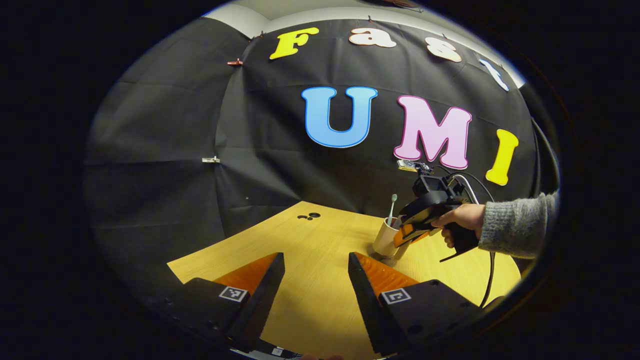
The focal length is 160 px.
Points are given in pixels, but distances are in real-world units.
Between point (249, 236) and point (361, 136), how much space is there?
61.7cm

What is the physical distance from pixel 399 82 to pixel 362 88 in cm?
17.1

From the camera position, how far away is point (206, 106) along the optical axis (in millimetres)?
554

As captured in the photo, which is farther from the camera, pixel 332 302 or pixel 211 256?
pixel 211 256

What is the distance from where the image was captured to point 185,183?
0.54 m

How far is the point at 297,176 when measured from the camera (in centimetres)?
81.4

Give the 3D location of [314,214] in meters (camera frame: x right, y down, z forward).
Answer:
(-0.023, 0.171, 0.758)

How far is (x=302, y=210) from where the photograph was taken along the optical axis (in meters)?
0.81

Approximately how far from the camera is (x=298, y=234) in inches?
22.05

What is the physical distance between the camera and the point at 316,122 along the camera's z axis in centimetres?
66.4

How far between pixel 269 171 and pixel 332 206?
1.314ft

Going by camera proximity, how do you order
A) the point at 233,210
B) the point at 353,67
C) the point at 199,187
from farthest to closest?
the point at 233,210 → the point at 199,187 → the point at 353,67

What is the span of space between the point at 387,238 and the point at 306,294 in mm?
280

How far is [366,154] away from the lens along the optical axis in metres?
0.65

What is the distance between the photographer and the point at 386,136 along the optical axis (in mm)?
597

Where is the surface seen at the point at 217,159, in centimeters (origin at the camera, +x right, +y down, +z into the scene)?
(-50.8, -13.4, 67.1)

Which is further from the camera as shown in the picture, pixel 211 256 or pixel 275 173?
pixel 275 173

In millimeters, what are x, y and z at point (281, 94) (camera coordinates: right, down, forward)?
(-186, -497, 657)

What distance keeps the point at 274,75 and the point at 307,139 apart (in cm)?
45.2

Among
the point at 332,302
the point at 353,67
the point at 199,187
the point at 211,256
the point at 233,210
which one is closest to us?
the point at 332,302

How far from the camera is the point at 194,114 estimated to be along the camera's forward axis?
51.1 cm

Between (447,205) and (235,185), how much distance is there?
0.88 m

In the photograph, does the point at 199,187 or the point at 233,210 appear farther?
the point at 233,210
